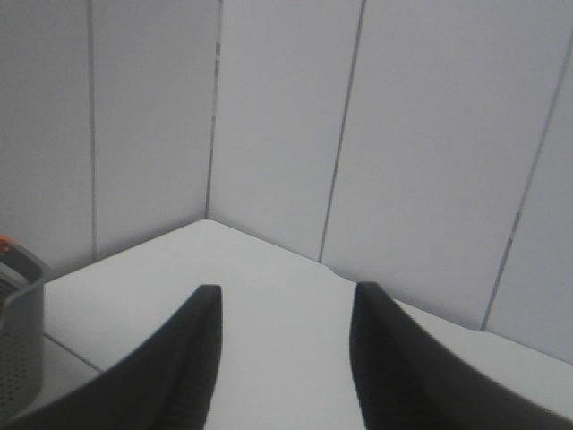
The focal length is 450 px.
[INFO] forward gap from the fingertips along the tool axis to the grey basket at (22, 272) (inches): 12.1
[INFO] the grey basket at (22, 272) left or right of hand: left
